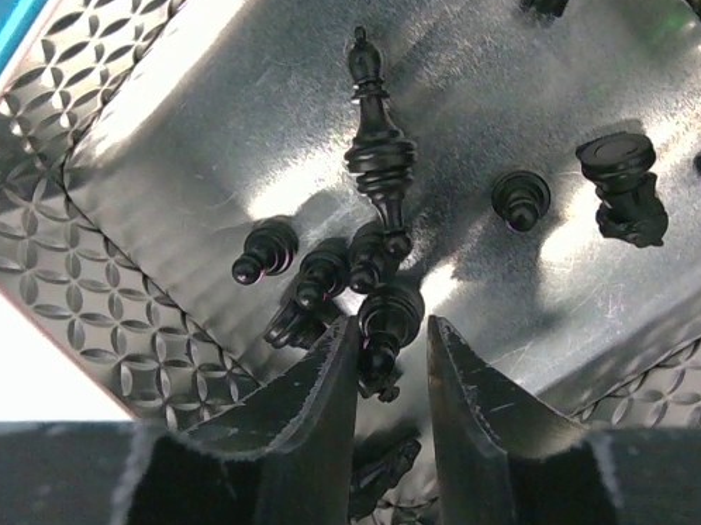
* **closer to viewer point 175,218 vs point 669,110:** point 669,110
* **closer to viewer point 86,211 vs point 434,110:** point 434,110
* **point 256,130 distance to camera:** 6.5 inches
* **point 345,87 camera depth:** 6.1 inches
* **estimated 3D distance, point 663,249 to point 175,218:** 5.8 inches
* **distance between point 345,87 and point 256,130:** 1.2 inches
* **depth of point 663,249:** 5.8 inches
